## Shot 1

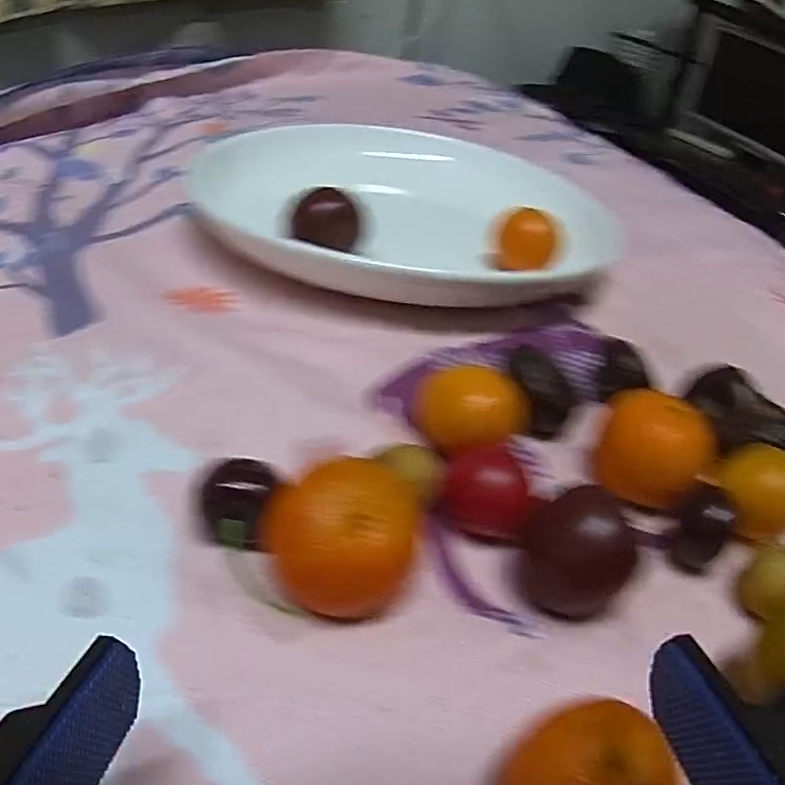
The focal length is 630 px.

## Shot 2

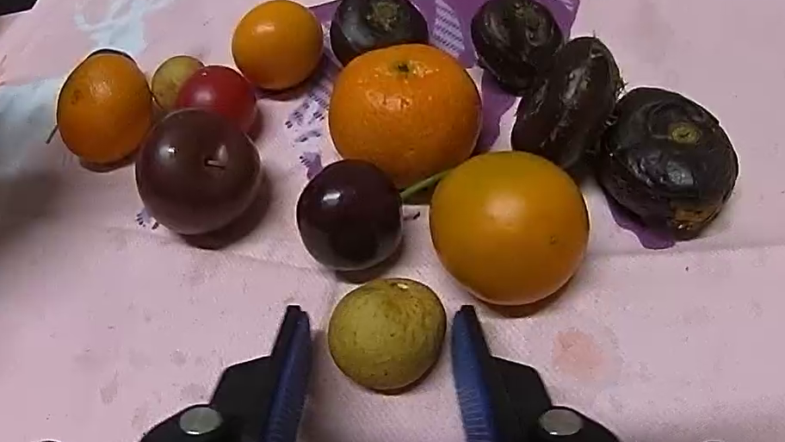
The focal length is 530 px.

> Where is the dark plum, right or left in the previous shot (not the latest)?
Left.
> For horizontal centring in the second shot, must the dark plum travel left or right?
Right.
